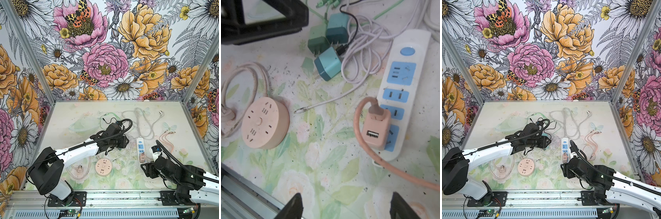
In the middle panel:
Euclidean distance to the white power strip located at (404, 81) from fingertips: 165 millimeters
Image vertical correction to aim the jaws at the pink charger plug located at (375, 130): up
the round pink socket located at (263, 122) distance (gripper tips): 243 millimeters
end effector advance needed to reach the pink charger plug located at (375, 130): 61 millimeters
